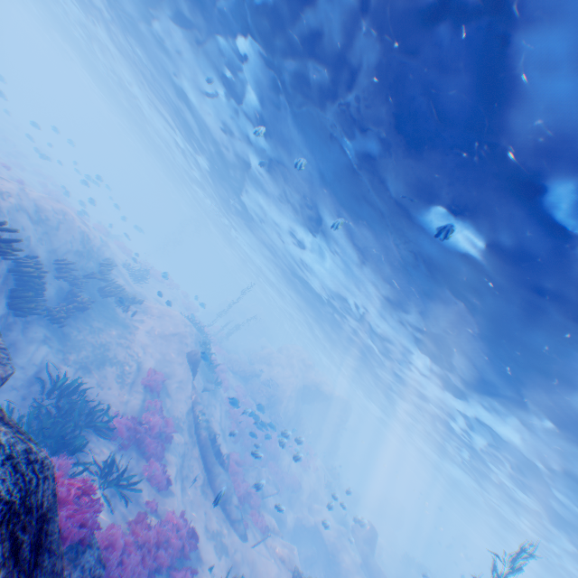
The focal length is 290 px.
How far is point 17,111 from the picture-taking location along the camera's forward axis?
2087 inches

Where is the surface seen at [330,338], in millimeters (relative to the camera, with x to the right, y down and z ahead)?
(5181, 6073, 35656)

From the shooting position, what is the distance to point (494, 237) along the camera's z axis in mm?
7719

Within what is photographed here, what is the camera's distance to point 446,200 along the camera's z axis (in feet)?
26.6

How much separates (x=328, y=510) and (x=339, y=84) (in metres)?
31.3

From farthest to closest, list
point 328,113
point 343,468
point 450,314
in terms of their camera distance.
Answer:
1. point 343,468
2. point 450,314
3. point 328,113

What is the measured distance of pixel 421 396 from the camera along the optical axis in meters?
22.8

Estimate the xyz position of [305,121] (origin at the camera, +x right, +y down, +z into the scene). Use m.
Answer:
(0.61, -6.15, 10.62)

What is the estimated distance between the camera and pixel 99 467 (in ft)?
30.0

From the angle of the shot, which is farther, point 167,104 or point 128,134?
point 128,134

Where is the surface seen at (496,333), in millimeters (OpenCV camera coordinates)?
(7430, 1602, 10359)

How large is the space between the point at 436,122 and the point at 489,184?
193 cm

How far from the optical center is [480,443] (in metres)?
19.5

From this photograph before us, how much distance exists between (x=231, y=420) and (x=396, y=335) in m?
13.0

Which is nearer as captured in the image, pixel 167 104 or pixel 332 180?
pixel 332 180

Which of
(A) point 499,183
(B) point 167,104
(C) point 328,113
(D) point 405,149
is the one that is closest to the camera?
(A) point 499,183

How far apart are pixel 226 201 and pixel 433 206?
80.4 ft

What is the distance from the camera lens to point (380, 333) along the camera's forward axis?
20.1 meters

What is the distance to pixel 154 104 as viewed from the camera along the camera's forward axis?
25.5 m

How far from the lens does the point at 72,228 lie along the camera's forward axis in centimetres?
1462

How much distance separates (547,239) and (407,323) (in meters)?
9.43

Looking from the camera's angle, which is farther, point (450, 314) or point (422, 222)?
point (450, 314)

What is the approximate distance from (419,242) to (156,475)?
42.4ft
